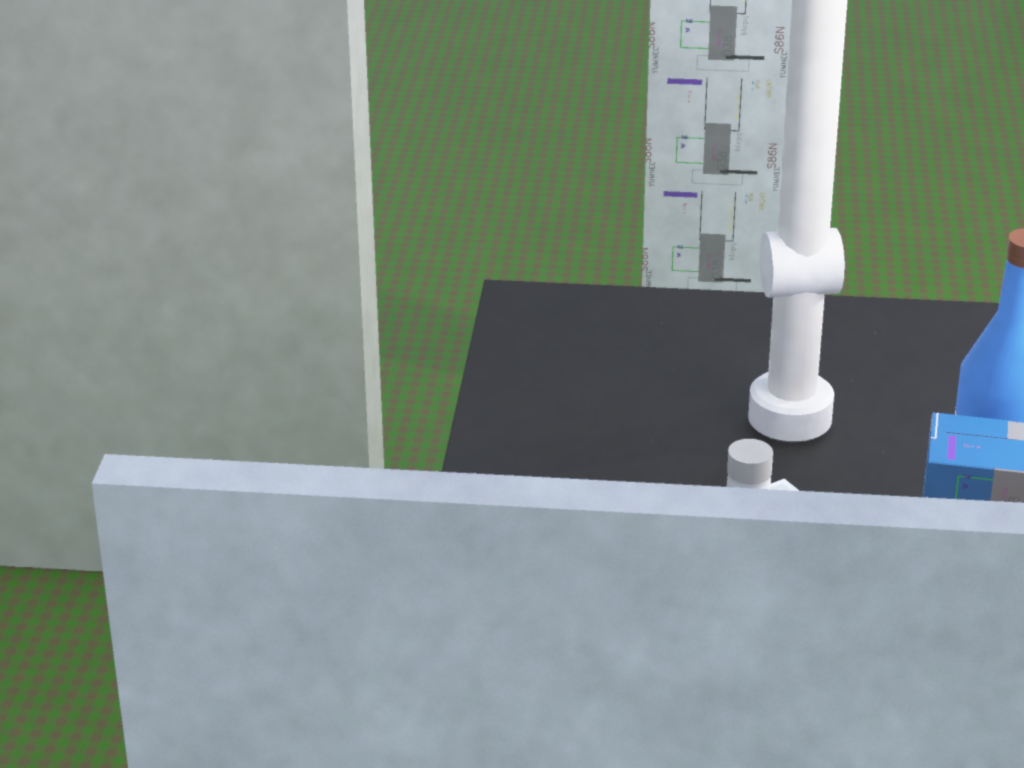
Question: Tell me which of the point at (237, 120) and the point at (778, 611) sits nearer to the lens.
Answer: the point at (778, 611)

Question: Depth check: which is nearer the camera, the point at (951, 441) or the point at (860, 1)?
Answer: the point at (951, 441)

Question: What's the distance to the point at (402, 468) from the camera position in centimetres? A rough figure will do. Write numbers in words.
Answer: three hundred seven centimetres

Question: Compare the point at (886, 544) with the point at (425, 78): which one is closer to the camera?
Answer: the point at (886, 544)

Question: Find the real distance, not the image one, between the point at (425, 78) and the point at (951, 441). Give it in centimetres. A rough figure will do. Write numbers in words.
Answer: two hundred sixty-six centimetres

